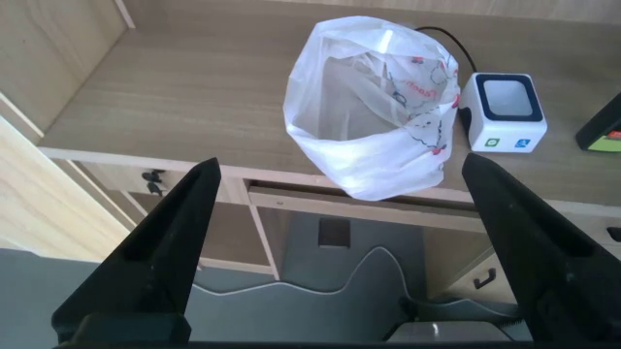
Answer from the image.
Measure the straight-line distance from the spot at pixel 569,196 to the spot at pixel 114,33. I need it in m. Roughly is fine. approximately 0.84m
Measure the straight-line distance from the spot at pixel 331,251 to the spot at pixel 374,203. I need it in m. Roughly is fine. approximately 0.62m
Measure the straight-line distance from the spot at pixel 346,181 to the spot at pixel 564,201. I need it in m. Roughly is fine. approximately 0.32m
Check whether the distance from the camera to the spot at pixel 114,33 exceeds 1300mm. no
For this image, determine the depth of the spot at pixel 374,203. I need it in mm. approximately 561mm
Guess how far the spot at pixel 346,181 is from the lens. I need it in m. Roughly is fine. approximately 0.41m
